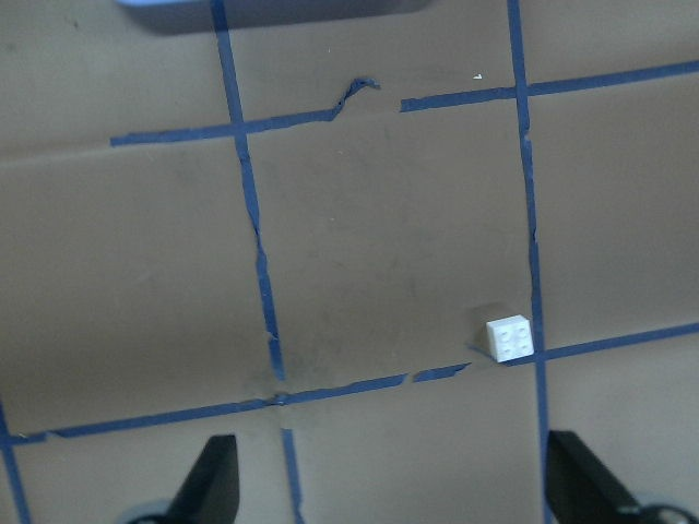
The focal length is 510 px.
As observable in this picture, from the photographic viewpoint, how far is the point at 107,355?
0.435m

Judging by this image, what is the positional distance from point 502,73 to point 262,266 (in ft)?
0.853

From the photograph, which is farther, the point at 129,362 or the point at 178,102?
the point at 129,362

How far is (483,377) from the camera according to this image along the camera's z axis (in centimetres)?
46.8

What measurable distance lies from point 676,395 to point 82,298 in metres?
0.553

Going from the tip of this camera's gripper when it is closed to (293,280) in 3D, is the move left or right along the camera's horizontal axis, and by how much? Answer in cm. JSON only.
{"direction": "left", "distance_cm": 6.2}

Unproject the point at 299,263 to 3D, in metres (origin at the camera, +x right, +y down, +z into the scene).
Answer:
(-0.045, 0.001, 0.437)

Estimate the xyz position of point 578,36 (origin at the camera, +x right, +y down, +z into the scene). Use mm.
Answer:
(191, -190, 427)

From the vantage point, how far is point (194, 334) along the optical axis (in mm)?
439

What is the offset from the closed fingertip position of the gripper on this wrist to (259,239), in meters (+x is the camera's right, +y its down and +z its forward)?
(-0.090, -0.077, 0.270)

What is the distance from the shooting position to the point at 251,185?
16.65 inches

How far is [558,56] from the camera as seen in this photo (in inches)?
16.86

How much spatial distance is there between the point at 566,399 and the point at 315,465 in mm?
244

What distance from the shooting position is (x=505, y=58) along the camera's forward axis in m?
0.424

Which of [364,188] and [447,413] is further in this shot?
[447,413]

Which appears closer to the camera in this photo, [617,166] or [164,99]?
[164,99]

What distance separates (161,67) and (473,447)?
430 mm

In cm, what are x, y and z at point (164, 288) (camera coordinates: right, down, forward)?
(-15.9, 2.3, 43.0)

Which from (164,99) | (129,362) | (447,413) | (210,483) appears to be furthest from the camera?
(447,413)

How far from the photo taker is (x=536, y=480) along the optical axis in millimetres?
490

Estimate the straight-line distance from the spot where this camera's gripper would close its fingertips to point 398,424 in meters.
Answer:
0.323

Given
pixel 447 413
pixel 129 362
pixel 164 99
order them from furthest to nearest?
pixel 447 413 → pixel 129 362 → pixel 164 99

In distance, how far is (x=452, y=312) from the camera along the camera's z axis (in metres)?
0.456

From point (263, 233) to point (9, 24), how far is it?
0.825 feet

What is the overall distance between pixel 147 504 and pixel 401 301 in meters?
0.295

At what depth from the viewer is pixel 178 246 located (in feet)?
1.397

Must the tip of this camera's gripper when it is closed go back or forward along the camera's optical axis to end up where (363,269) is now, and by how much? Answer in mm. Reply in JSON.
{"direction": "forward", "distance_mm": 282}
